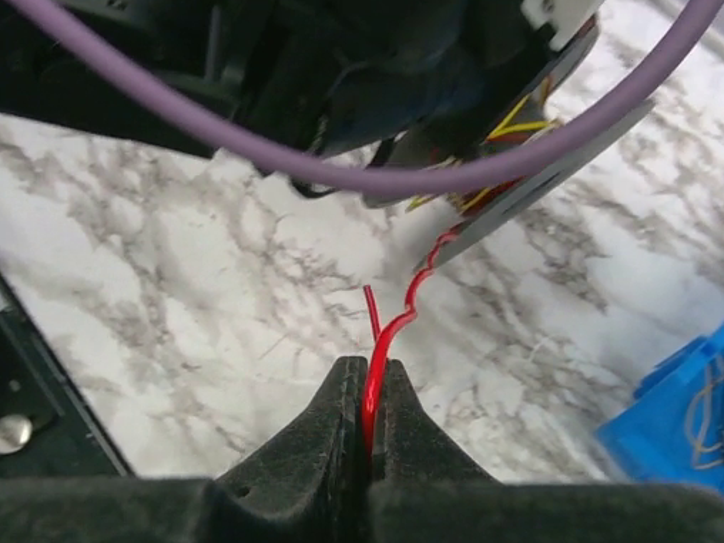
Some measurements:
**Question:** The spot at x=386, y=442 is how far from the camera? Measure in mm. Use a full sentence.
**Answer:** In this image, the depth of the spot at x=386, y=442 is roughly 90 mm.

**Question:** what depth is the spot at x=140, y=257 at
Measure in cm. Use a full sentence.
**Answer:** The camera is separated from the spot at x=140, y=257 by 54.1 cm.

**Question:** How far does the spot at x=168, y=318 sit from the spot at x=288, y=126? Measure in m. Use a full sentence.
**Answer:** From the spot at x=288, y=126 to the spot at x=168, y=318 it is 0.337 m.

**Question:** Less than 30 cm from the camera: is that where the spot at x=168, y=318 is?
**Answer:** no

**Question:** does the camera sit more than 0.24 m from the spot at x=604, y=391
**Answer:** yes

